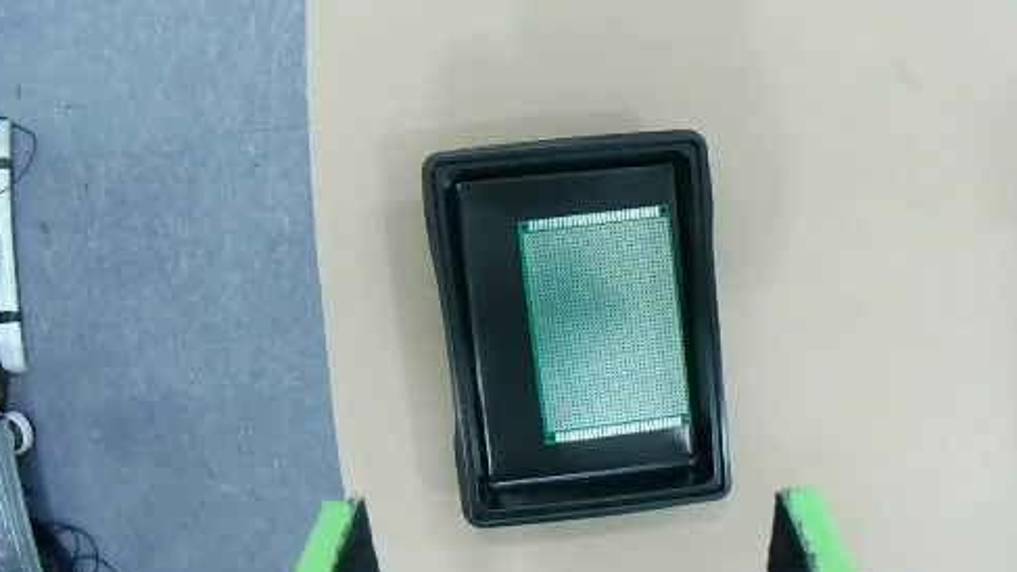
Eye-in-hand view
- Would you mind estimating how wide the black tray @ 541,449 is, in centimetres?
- 13 cm
